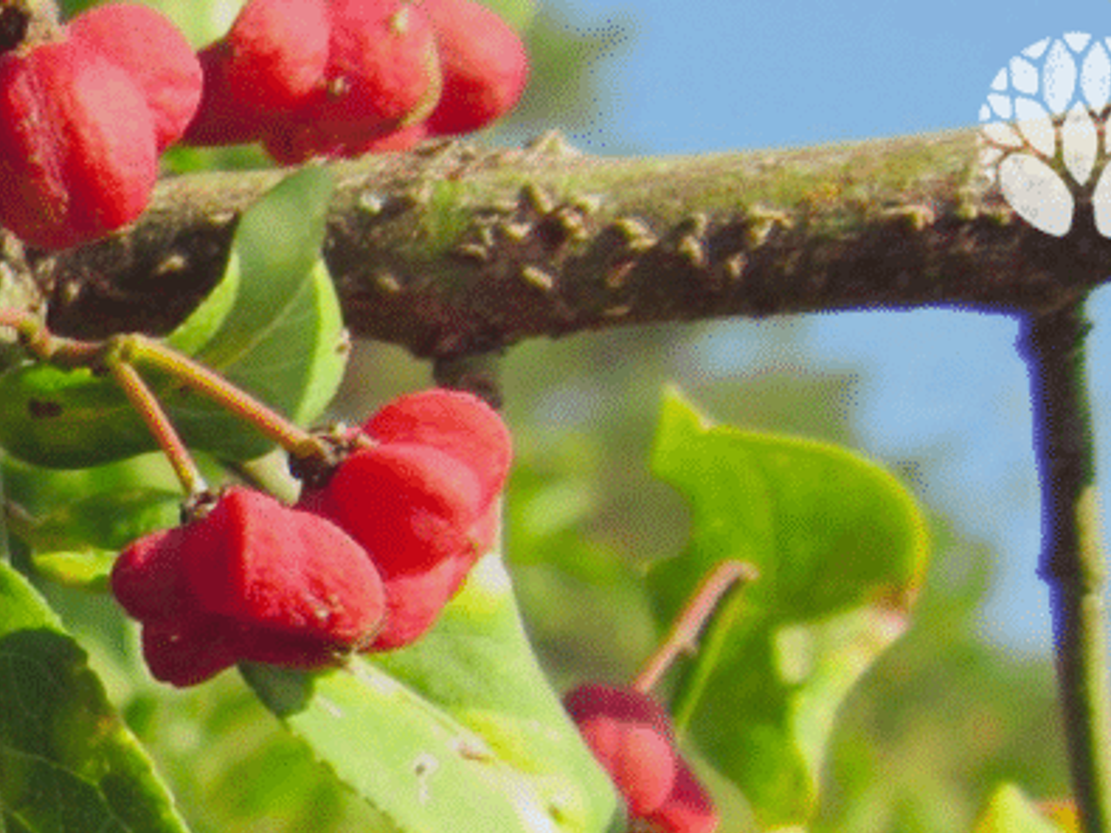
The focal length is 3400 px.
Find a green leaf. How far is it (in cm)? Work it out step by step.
Pixel: (794, 595)
Edge pixels: (783, 437), (783, 820)
Span in the image = 820 - 437 = 383 px
Physical span ~ 2.5 cm
Depth = focal length * physical span / span in the image = 3400 * 2.5 / 383 = 22.2 cm
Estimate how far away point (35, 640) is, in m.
0.157
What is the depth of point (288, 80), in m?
0.157
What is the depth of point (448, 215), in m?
0.172
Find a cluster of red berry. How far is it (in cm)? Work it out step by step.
Pixel: (324, 547)
Edge pixels: (142, 643), (507, 454)
Span in the image = sqrt((507 - 142)**2 + (643 - 454)**2) = 411 px
Physical span ~ 1.8 cm
Depth = focal length * physical span / span in the image = 3400 * 1.8 / 411 = 14.9 cm
